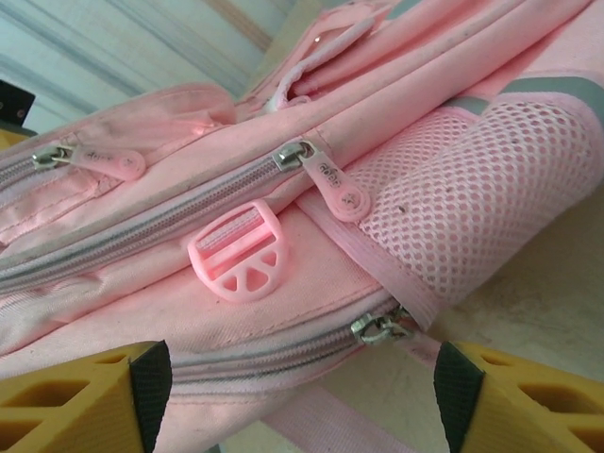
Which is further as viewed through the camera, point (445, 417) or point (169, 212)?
point (169, 212)

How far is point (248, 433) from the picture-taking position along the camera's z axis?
0.994ft

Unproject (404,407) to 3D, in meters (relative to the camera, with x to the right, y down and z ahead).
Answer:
(0.061, 0.106, 0.214)

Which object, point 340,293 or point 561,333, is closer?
point 340,293

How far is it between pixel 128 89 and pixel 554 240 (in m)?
0.71

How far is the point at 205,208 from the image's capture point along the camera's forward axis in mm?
143

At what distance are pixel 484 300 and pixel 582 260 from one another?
0.05m

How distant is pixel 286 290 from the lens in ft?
0.43

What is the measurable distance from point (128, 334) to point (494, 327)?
17.8 centimetres

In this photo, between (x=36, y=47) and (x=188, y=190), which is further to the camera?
(x=36, y=47)

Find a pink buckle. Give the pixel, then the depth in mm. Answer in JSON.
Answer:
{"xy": [233, 264], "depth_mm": 131}

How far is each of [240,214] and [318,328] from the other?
0.05 metres

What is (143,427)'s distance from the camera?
0.267 feet

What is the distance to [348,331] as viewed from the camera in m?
0.12

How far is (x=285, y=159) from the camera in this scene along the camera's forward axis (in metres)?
0.14

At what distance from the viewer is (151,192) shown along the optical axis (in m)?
0.15

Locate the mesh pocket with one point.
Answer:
(472, 189)

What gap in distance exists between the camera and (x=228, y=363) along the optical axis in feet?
0.41

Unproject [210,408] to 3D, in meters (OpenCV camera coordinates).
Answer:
(-0.031, 0.064, 0.128)
